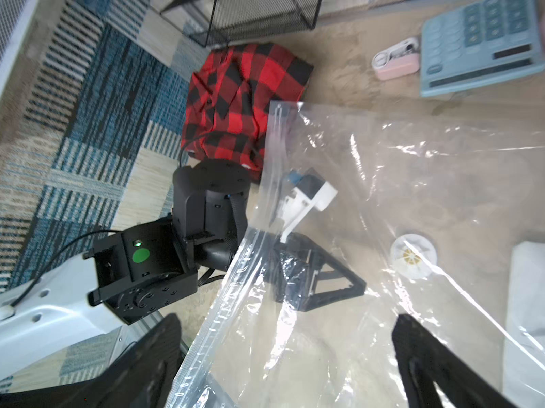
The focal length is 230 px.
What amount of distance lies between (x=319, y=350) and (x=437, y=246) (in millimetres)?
224

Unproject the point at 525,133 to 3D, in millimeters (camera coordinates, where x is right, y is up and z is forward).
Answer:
(305, 79, 255)

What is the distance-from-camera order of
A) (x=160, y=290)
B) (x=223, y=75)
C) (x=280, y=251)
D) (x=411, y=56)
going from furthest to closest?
(x=223, y=75)
(x=411, y=56)
(x=280, y=251)
(x=160, y=290)

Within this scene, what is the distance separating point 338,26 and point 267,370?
620 millimetres

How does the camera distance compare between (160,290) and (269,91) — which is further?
(269,91)

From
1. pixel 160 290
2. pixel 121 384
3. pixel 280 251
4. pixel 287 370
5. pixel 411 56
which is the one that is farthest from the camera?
pixel 287 370

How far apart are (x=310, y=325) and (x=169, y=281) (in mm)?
239

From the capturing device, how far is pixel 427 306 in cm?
28.0

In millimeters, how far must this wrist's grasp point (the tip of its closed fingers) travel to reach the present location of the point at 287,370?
347

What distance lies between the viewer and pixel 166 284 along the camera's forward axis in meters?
0.231

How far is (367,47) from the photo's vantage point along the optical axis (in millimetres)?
403

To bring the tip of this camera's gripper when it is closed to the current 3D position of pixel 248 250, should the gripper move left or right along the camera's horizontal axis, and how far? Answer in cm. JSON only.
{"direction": "left", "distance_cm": 3.4}

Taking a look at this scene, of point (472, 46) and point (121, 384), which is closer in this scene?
point (121, 384)

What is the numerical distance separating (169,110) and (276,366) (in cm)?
64.5

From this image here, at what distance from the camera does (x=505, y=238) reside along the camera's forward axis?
0.249 m

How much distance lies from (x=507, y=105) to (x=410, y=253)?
0.693 ft

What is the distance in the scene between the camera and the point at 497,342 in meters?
0.237

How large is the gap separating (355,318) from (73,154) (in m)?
0.661

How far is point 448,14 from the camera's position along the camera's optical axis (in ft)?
1.029

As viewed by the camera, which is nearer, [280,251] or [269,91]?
[280,251]

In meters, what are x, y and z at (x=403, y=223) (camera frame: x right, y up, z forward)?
(0.187, -0.026, 0.315)

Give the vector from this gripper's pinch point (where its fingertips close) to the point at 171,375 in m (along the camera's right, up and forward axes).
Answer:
(-0.046, -0.013, -0.002)

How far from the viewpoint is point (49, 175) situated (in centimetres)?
52.8

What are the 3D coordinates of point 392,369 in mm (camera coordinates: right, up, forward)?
(158, -202, 291)

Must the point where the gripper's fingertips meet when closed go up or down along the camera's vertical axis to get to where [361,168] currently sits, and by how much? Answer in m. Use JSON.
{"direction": "up", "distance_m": 0.104}

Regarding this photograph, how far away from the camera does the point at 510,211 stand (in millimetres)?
250

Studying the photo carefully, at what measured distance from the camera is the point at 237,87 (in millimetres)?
442
